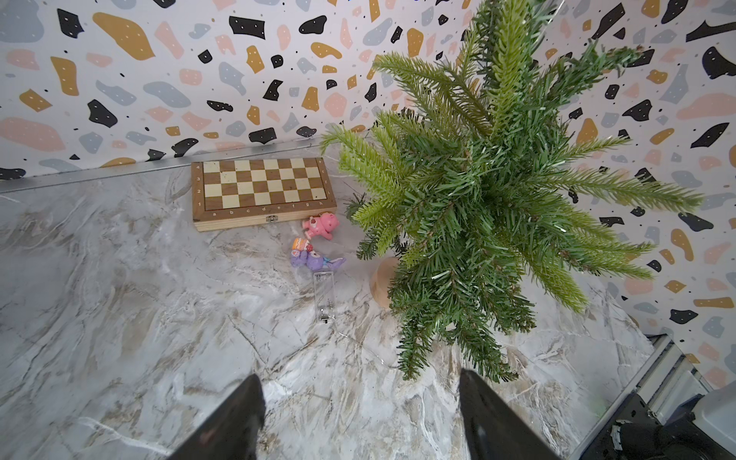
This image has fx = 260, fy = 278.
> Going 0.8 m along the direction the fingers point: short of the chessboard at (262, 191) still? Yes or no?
No.
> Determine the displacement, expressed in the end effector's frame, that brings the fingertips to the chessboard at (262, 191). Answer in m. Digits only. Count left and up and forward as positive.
(0.183, -0.049, 0.390)
